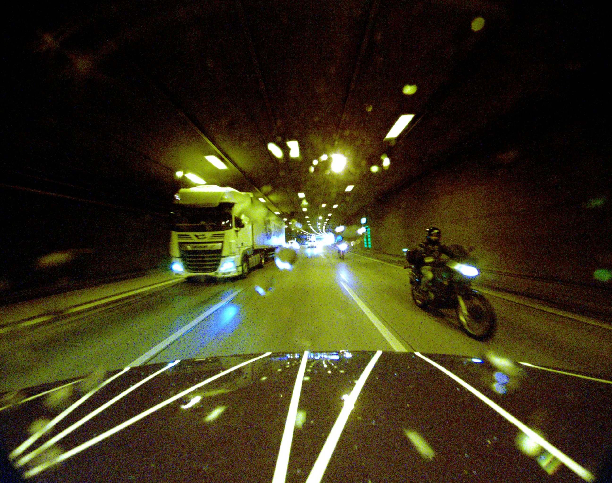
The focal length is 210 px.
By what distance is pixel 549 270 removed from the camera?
5.77 metres

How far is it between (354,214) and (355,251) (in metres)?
6.15

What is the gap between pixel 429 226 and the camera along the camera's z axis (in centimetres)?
1133

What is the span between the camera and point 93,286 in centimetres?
870

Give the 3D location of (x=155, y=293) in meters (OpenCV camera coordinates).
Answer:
(-5.34, 1.75, 7.54)

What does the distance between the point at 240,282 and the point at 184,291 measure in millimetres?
2153

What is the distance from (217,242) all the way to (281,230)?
12808 mm

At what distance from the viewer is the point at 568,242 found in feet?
17.4

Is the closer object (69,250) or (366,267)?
(69,250)

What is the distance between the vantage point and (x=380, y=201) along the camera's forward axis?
1814 cm

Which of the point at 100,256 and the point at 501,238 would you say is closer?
the point at 501,238

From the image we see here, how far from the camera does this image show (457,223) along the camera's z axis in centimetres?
913

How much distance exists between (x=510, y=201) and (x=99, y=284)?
610 inches

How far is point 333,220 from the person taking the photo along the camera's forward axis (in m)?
41.2

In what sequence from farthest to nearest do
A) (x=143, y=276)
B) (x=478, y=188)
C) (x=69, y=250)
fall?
(x=143, y=276)
(x=69, y=250)
(x=478, y=188)

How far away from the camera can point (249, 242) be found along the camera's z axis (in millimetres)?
10158

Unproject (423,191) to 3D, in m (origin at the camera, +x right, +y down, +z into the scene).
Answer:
(6.30, -2.83, 11.58)

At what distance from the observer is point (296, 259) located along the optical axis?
64.5 ft

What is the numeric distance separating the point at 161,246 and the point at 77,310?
910 centimetres

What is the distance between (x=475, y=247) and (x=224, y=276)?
9599 millimetres

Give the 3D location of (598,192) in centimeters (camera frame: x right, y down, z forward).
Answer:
(635, -111, 468)

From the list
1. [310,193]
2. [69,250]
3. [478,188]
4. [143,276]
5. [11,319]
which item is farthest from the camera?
[310,193]

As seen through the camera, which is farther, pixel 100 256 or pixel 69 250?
pixel 100 256
